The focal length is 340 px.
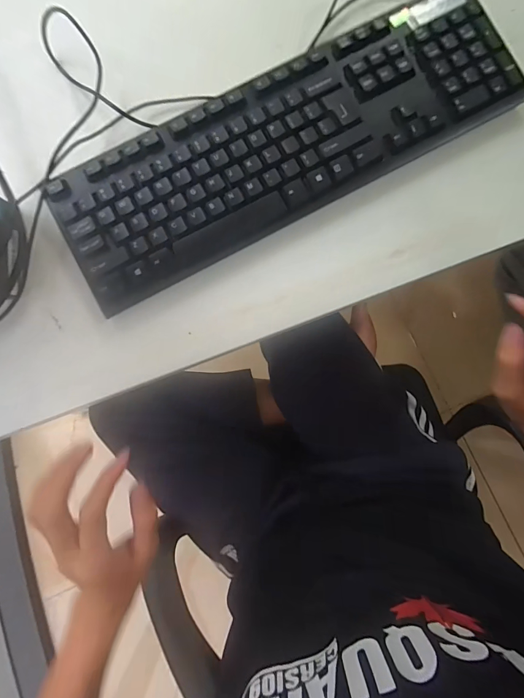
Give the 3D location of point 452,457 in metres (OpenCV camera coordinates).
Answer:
(0.272, 0.155, 0.495)

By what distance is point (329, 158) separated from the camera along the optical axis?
1.002 feet

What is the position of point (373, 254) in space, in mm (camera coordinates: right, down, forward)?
(105, -90, 321)

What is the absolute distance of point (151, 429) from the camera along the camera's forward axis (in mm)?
604

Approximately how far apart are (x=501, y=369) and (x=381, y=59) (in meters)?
0.303

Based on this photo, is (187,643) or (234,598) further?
(234,598)

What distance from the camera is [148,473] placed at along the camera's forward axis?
582mm

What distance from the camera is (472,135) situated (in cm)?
32.7

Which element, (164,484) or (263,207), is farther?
(164,484)

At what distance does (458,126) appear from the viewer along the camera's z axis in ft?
1.038

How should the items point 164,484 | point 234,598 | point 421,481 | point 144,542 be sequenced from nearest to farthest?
point 144,542 → point 421,481 → point 234,598 → point 164,484

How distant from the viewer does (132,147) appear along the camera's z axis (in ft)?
1.009

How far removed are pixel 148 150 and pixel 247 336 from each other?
7.58 inches

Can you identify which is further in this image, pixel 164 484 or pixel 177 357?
pixel 164 484

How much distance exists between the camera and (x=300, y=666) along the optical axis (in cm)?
28.0

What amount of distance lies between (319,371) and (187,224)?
356 mm

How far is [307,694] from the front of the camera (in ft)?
0.813

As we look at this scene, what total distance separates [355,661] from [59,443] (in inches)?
19.04

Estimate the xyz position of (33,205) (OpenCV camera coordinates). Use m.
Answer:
(-0.207, -0.130, 0.307)

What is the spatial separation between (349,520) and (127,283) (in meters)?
0.406

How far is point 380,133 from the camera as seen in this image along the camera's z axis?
1.015 ft

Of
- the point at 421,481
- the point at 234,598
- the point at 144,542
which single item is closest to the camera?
the point at 144,542

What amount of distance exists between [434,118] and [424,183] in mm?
53
